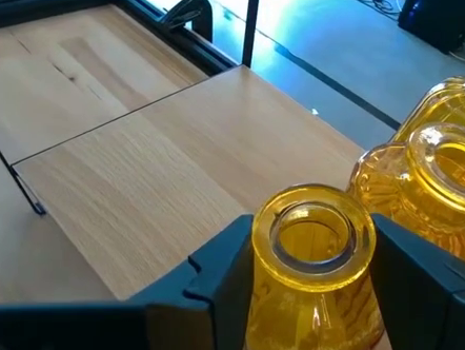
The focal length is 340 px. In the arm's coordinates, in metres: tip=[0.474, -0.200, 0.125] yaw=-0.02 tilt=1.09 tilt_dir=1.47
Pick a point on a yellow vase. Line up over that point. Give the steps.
Yellow vase: at (316, 321)
Spot straight below the gripper: (312, 230)
Gap right in the picture ≈ 0.000 m
Gap up in the picture ≈ -0.028 m
Picture right, in the arm's axes = (cos(yaw), sin(yaw)) = (cos(-0.02), sin(-0.02)) = (1.000, -0.020)
Picture up, in the arm's axes = (-sin(yaw), cos(yaw)) = (0.020, 1.000)
Move = gap right × picture right + gap up × picture up = 0.000 × (1.000, -0.020) + (-0.028) × (0.020, 1.000) = (-0.001, -0.028) m
New position = tip + move = (0.474, -0.200) + (-0.001, -0.028) = (0.473, -0.228) m
Length of the move = √((-0.001)² + (-0.028)²) = 0.028 m
Lined up before the move (within 0.02 m)? 0.028 ≥ 0.02, so no
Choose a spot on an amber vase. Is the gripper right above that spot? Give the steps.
Amber vase: at (439, 181)
Spot straight below the gripper: (312, 230)
Gap right in the picture ≈ 0.047 m
Gap up in the picture ≈ 0.021 m
Picture right, in the arm's axes = (cos(yaw), sin(yaw)) = (cos(-0.02), sin(-0.02)) = (1.000, -0.020)
Picture up, in the arm's axes = (-sin(yaw), cos(yaw)) = (0.020, 1.000)
Move = gap right × picture right + gap up × picture up = 0.047 × (1.000, -0.020) + 0.021 × (0.020, 1.000) = (0.047, 0.020) m
New position = tip + move = (0.474, -0.200) + (0.047, 0.020) = (0.521, -0.180) m
Length of the move = √(0.047² + 0.020²) = 0.051 m
Lined up (within 0.02 m)? 0.051 ≥ 0.02, so no
